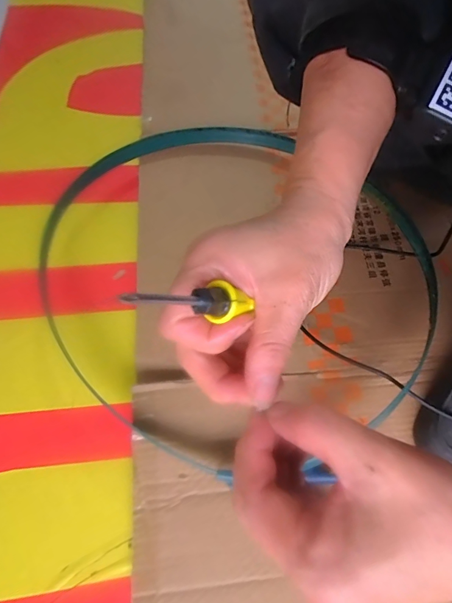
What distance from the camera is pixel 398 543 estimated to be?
0.138 m

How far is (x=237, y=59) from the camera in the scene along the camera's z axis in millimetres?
804

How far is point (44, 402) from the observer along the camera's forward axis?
46.1 cm

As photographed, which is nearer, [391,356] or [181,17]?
[391,356]

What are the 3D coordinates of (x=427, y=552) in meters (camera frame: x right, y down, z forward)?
(0.075, 0.093, 0.138)

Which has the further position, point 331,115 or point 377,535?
point 331,115

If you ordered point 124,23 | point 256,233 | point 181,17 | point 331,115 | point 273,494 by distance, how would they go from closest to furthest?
point 273,494 → point 256,233 → point 331,115 → point 181,17 → point 124,23

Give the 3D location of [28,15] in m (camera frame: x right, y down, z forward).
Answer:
(-0.435, -0.630, 0.901)

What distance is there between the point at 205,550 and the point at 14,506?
0.657ft

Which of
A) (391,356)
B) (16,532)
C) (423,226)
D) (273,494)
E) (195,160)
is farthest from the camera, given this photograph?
(195,160)

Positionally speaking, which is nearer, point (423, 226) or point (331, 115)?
point (331, 115)

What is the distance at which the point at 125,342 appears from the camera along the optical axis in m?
0.505

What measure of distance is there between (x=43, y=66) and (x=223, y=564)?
35.96 inches

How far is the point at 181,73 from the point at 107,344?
1.921 ft

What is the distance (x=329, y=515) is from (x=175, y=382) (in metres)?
0.307

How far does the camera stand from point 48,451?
0.434m

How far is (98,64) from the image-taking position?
88.0 cm

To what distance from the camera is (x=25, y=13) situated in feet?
2.944

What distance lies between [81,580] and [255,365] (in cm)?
34.3

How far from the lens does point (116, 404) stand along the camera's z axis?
1.514 feet

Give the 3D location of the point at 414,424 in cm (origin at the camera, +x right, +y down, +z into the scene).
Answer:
(21.7, 14.2, 43.5)

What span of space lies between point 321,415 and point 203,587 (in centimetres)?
30.9

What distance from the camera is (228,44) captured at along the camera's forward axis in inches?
32.20
